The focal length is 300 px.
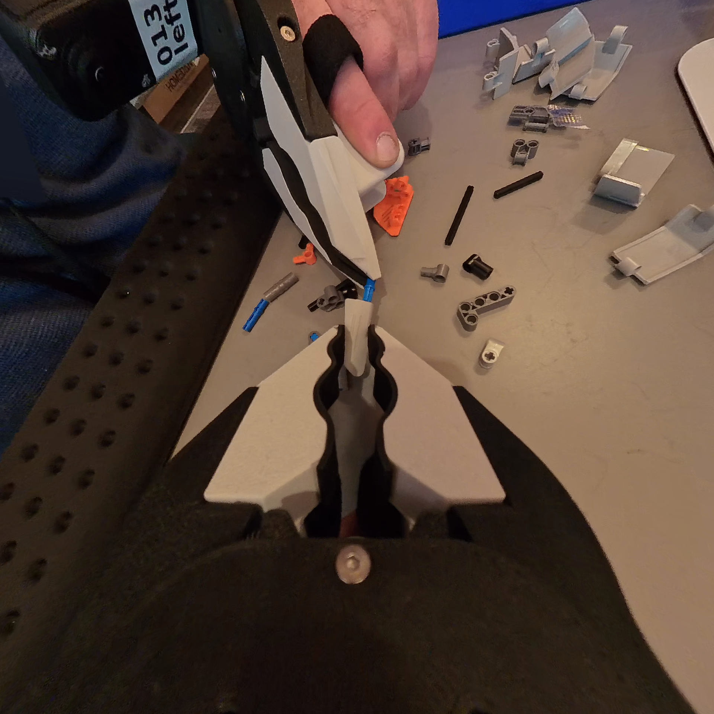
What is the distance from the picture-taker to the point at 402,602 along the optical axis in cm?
4.5

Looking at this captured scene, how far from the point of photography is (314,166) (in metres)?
0.13

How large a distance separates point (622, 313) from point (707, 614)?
123 mm

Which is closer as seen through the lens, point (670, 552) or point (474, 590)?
point (474, 590)

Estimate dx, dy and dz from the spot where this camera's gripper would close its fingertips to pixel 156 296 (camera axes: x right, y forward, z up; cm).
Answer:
(-13.3, 4.6, 2.5)

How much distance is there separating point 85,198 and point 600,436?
34.4 cm

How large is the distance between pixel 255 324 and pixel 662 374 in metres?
0.22

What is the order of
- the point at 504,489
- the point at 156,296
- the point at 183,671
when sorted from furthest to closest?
the point at 156,296 → the point at 504,489 → the point at 183,671

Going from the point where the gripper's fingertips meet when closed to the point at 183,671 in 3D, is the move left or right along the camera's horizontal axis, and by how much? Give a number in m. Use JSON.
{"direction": "left", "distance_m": 0.023}

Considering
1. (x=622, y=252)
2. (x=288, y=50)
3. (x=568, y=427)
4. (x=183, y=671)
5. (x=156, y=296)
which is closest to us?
(x=183, y=671)

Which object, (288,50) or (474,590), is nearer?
(474,590)

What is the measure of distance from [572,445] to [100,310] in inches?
11.29

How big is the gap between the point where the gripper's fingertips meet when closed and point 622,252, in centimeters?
14.7

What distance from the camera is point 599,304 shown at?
15.6 cm

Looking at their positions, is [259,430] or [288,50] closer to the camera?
[259,430]

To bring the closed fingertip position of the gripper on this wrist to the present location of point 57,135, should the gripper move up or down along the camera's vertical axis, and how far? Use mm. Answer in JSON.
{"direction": "up", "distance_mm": 127}

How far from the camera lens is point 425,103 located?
240mm

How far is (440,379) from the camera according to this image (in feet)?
0.32

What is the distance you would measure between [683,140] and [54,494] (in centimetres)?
41.0

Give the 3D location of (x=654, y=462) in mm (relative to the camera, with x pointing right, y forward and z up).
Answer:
(126, 127, -45)

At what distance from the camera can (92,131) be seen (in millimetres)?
207

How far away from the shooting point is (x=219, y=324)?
0.632ft

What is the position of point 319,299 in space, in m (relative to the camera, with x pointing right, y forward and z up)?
(-0.023, 0.184, 0.035)

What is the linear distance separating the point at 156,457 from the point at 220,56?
0.21 m

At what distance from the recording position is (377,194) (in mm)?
180

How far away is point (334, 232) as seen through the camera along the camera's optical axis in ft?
0.47

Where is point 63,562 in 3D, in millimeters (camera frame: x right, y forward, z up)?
(-142, 145, -100)
